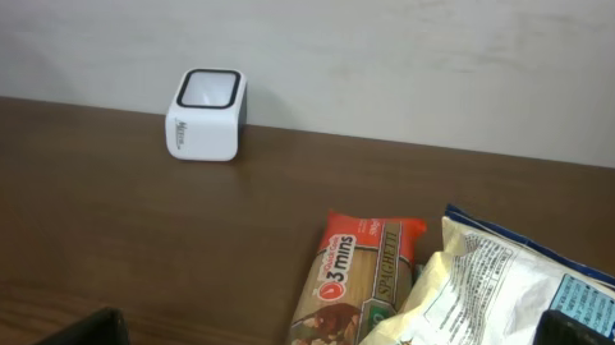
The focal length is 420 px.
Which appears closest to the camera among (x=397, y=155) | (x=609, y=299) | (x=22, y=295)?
(x=609, y=299)

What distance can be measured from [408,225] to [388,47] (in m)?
0.302

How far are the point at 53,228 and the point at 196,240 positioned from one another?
0.142 metres

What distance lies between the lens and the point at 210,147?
535mm

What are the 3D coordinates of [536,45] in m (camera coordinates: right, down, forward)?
(0.302, -0.168, 0.531)

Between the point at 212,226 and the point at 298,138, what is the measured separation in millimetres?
240

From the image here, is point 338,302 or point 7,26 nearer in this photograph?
point 338,302

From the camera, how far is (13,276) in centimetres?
35.3

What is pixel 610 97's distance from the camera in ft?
1.768

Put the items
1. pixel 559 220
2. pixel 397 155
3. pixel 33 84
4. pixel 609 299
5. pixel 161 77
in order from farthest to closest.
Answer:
pixel 33 84 → pixel 161 77 → pixel 397 155 → pixel 559 220 → pixel 609 299

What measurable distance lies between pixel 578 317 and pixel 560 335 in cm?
17.5

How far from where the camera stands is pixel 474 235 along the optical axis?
0.274 metres

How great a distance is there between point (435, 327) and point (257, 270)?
0.596 ft

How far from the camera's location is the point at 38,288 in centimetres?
34.2

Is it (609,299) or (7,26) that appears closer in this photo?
(609,299)

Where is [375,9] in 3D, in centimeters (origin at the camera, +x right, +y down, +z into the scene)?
(9.1, -21.8, 55.3)

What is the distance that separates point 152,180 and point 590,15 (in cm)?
57.7

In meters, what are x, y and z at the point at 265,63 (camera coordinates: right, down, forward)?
(-0.061, -0.161, 0.618)

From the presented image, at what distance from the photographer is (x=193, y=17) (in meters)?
0.609

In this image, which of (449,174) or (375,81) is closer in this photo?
(449,174)

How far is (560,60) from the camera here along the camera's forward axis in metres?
0.532

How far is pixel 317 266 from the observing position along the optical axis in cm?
32.7

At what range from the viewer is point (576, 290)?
9.06 inches
